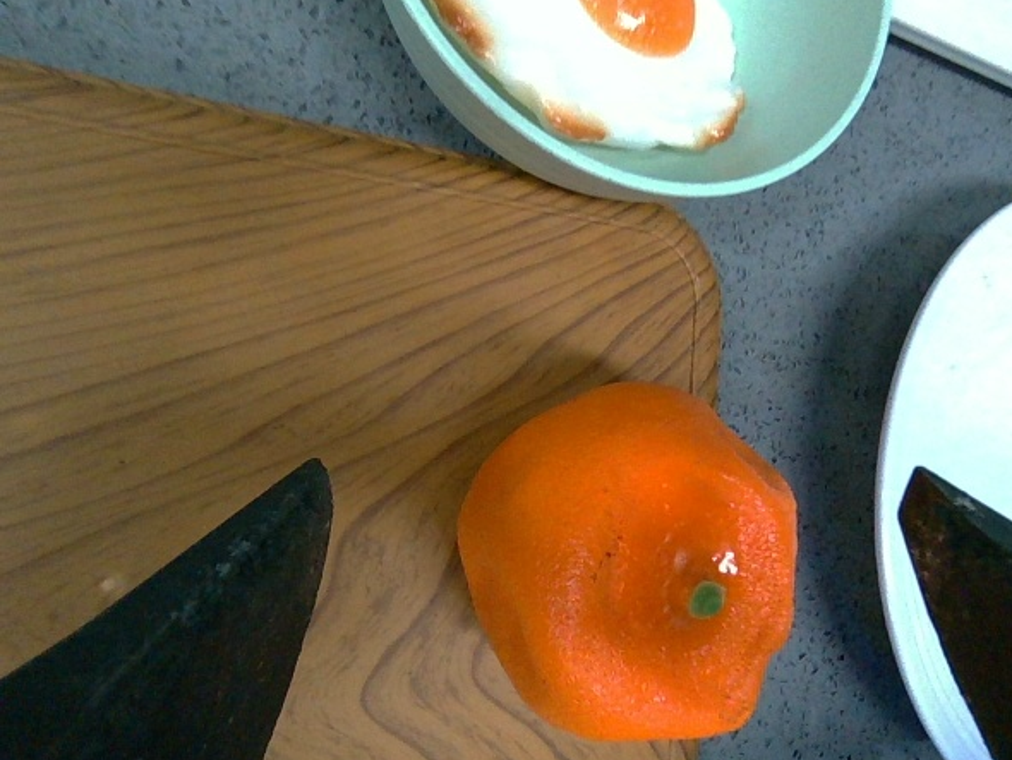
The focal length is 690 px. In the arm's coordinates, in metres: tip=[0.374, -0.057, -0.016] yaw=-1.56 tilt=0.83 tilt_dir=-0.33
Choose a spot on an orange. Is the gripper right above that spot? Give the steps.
Orange: pixel (626, 532)
Going straight down, the gripper lands at: (547, 511)
Error right in the image ≈ 0.013 m
Error up in the image ≈ -0.003 m
Image right, in the arm's axes = (cos(yaw), sin(yaw)) = (cos(-1.56), sin(-1.56)) = (0.011, -1.000)
Image up, in the arm's axes = (-sin(yaw), cos(yaw)) = (1.000, 0.011)
Move = error right × image right + error up × image up = 0.013 × (0.011, -1.000) + (-0.003) × (1.000, 0.011) = (-0.003, -0.013) m
Target = tip + move = (0.374, -0.057) + (-0.003, -0.013) = (0.371, -0.070) m
Distance to move = √((-0.003)² + (-0.013)²) = 0.013 m
Lined up (within 0.02 m)? 0.013 < 0.02, so yes
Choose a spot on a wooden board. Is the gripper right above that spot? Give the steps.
Wooden board: pixel (246, 294)
Going straight down, the gripper lands at: (547, 511)
Error right in the image ≈ -0.057 m
Error up in the image ≈ 0.047 m
Image right, in the arm's axes = (cos(yaw), sin(yaw)) = (cos(-1.56), sin(-1.56)) = (0.011, -1.000)
Image up, in the arm's axes = (-sin(yaw), cos(yaw)) = (1.000, 0.011)
Move = error right × image right + error up × image up = -0.057 × (0.011, -1.000) + 0.047 × (1.000, 0.011) = (0.046, 0.058) m
Target = tip + move = (0.374, -0.057) + (0.046, 0.058) = (0.420, 0.001) m
Distance to move = √(0.046² + 0.058²) = 0.074 m
Lined up (within 0.02 m)? 0.074 ≥ 0.02, so no
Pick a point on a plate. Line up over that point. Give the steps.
Plate: pixel (992, 400)
Going straight down, the gripper lands at: (547, 511)
Error right in the image ≈ 0.181 m
Error up in the image ≈ 0.043 m
Image right, in the arm's axes = (cos(yaw), sin(yaw)) = (cos(-1.56), sin(-1.56)) = (0.011, -1.000)
Image up, in the arm's axes = (-sin(yaw), cos(yaw)) = (1.000, 0.011)
Move = error right × image right + error up × image up = 0.181 × (0.011, -1.000) + 0.043 × (1.000, 0.011) = (0.045, -0.181) m
Target = tip + move = (0.374, -0.057) + (0.045, -0.181) = (0.419, -0.238) m
Distance to move = √(0.045² + (-0.181)²) = 0.187 m
Lined up already (within 0.02 m)? 0.187 ≥ 0.02, so no
